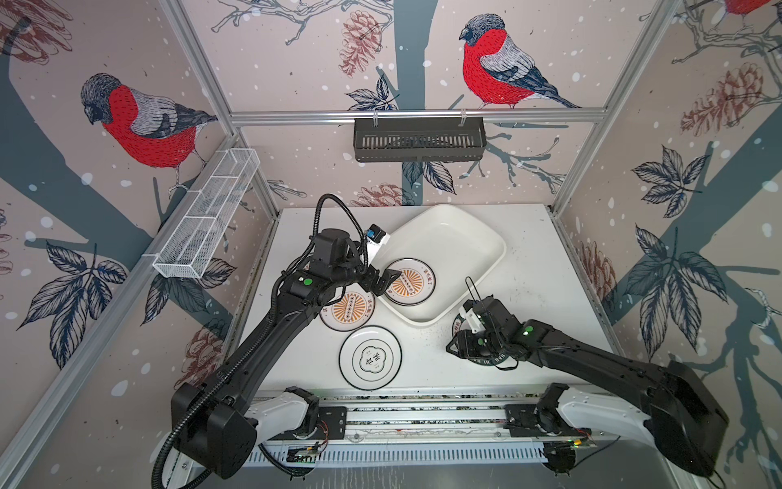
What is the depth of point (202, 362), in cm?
83.8
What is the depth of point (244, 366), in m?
0.43
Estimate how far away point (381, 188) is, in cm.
120.5
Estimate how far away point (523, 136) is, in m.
1.03
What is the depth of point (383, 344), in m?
0.88
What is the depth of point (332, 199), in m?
0.61
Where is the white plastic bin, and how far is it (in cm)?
(461, 250), 106.9 cm
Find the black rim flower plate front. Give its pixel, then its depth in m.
(370, 358), 0.850 m
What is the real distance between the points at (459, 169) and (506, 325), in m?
0.67
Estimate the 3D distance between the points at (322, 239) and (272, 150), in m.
0.67
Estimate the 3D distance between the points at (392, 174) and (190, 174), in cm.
64.7
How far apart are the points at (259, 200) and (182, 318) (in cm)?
54.7
